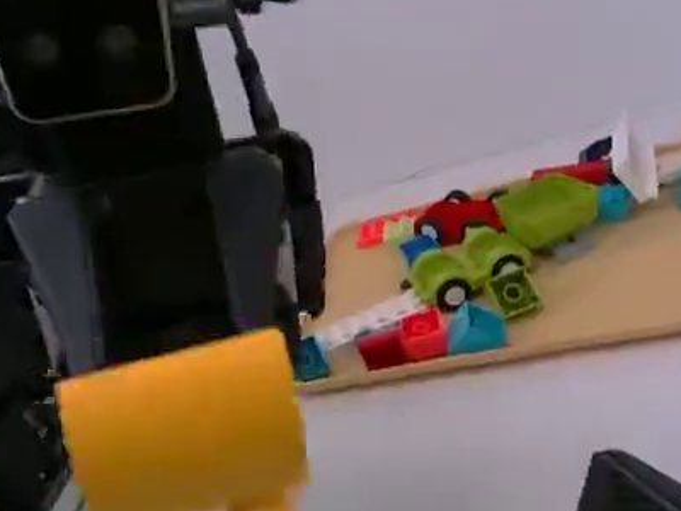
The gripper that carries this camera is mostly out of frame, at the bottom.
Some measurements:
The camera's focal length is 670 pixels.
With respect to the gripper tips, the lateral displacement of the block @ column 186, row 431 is 1.4 cm left.
